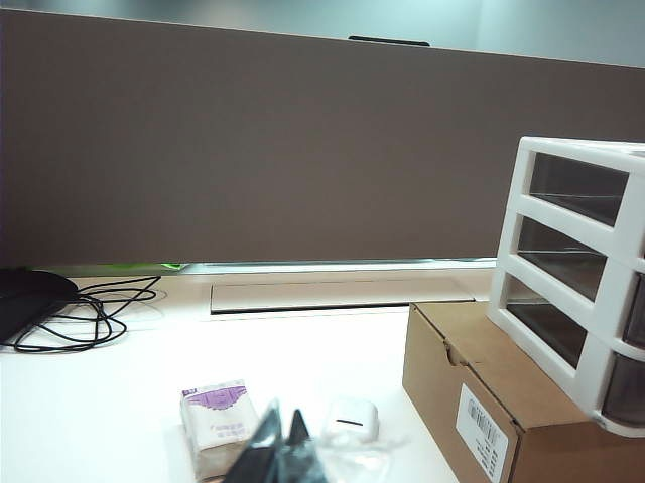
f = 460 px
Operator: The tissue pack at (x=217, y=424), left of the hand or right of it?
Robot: left
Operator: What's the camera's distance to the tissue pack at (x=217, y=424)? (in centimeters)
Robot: 34
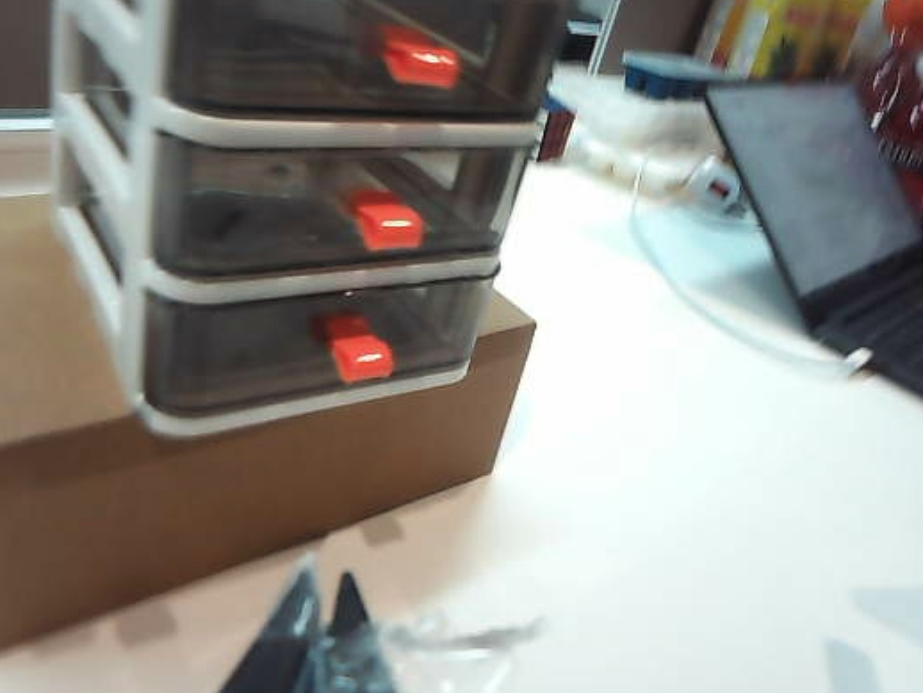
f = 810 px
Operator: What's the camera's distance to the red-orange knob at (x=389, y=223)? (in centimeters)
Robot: 25
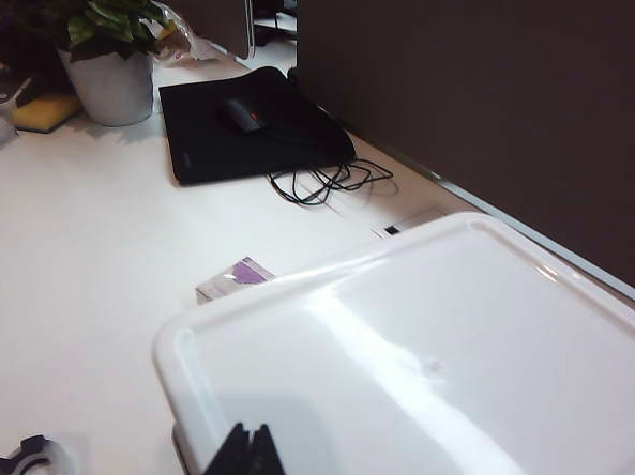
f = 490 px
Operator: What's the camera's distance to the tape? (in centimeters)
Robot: 39
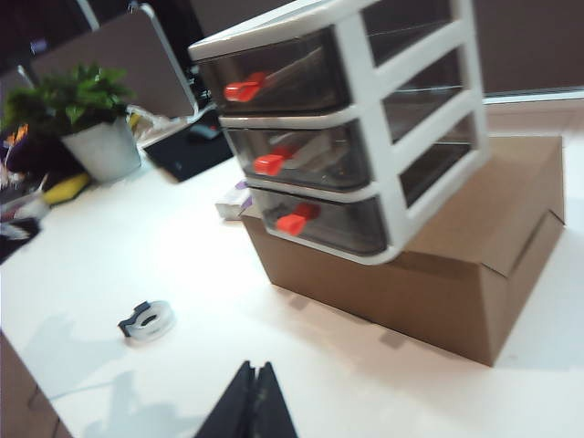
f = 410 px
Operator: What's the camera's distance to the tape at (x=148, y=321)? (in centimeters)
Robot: 47
